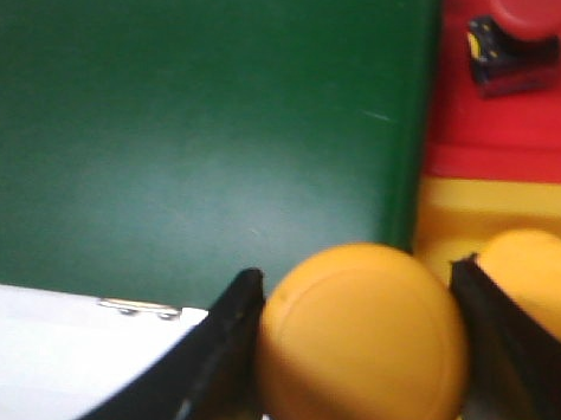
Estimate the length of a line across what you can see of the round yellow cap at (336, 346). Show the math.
Physical span ≈ 3.4 cm
Endpoints: (258, 346), (466, 346)
Span in pixels = 466 − 258 = 208 px
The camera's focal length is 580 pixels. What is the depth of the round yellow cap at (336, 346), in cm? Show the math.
Depth = focal length × physical span / span in pixels = 580 × 3.4 / 208 = 9.5 cm
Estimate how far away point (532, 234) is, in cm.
20.0
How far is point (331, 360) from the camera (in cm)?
9.6
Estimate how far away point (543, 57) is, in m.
0.259
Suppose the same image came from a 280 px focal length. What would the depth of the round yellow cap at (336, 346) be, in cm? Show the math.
Depth = focal length × physical span / span in pixels = 280 × 3.4 / 208 = 4.6 cm
